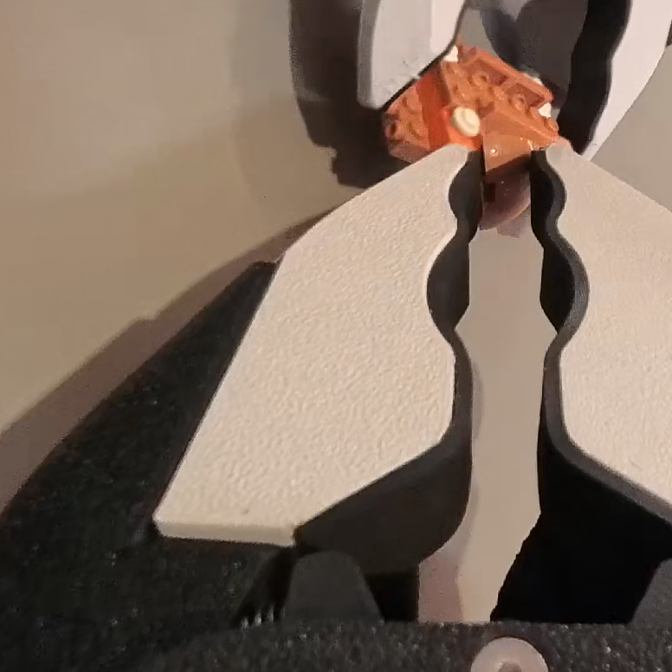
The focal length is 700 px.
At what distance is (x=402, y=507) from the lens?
0.242 feet

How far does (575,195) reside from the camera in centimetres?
10.3

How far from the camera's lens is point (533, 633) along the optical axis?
0.056 metres

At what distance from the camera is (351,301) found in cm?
9.2

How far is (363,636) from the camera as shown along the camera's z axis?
5.9 cm

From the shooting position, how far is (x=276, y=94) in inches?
7.49

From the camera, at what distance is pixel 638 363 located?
0.254 ft

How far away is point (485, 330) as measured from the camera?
0.191 m

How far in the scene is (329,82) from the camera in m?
0.198
